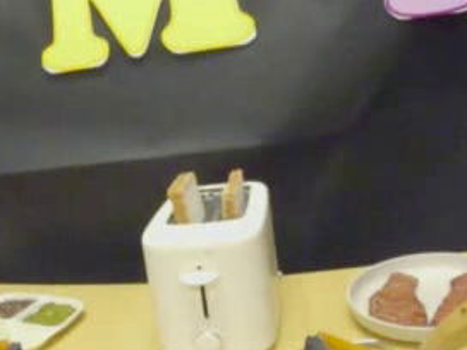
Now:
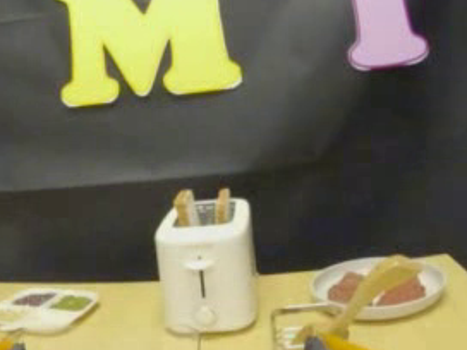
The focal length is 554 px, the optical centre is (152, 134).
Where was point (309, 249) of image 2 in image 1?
[343, 241]
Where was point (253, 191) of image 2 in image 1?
[272, 169]
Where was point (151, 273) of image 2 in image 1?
[145, 281]
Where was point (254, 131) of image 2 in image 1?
[273, 95]
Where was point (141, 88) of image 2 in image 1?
[135, 47]
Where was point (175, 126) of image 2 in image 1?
[178, 91]
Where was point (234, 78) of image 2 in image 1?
[246, 32]
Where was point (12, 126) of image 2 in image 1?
out of view
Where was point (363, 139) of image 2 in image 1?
[405, 105]
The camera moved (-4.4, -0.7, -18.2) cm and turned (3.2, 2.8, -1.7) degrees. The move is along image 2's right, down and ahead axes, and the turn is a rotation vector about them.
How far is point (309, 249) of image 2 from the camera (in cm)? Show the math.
Same point in image 1: (343, 241)
Lens distortion: too large to triangulate
Depth by eye ≈ 104.3 cm
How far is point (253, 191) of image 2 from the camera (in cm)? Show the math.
Same point in image 1: (272, 169)
Lens distortion: too large to triangulate
Depth by eye ≈ 104.2 cm
